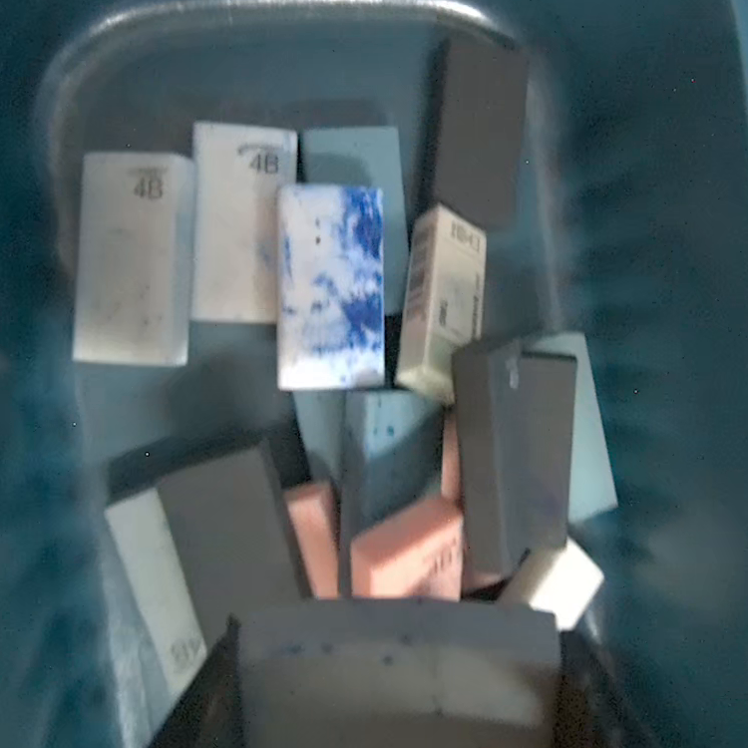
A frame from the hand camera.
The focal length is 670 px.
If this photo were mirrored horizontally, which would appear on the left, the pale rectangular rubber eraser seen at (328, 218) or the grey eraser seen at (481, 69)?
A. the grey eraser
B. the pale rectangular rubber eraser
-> A
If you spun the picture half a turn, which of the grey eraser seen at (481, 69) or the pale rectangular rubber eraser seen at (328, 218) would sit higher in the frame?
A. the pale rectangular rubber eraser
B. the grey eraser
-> A
